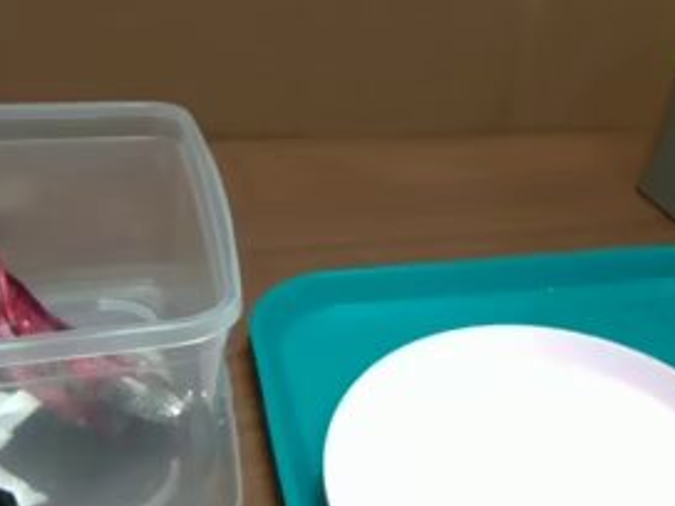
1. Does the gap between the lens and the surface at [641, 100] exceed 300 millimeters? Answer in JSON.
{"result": true}
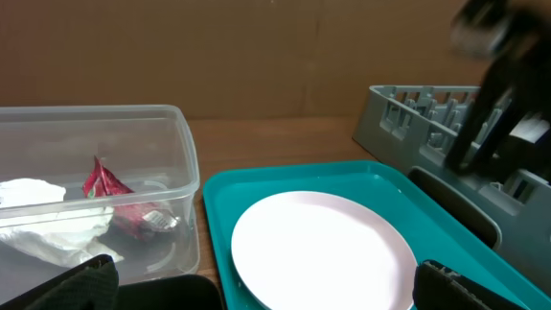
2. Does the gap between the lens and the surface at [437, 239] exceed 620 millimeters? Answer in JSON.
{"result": false}
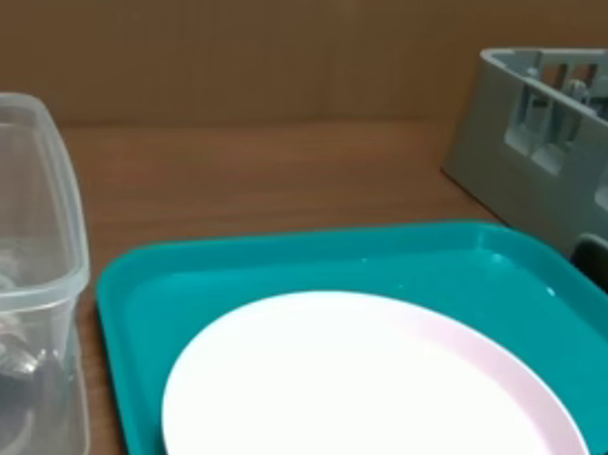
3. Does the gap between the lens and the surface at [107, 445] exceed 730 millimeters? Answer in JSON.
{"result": false}
